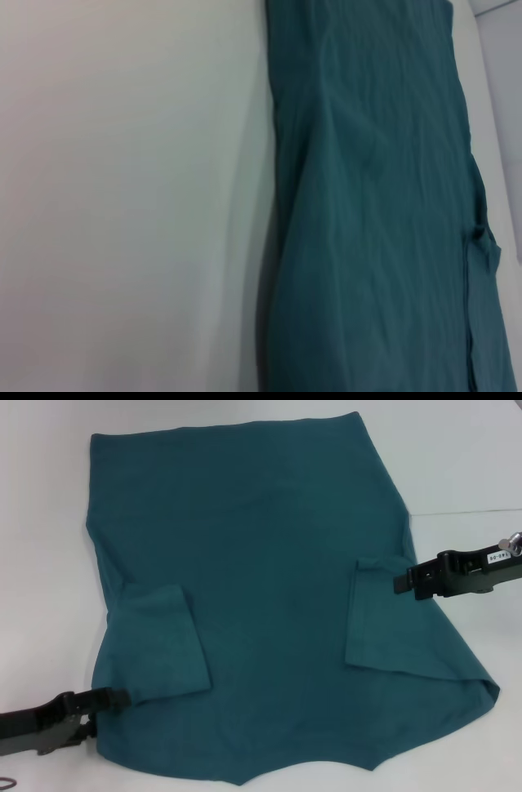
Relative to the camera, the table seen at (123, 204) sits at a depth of 15cm.
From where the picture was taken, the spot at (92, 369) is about 13cm away.
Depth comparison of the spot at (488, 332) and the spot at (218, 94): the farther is the spot at (488, 332).
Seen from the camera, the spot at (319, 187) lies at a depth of 23cm.
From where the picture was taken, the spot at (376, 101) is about 38cm away.
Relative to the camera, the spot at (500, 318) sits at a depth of 54cm.
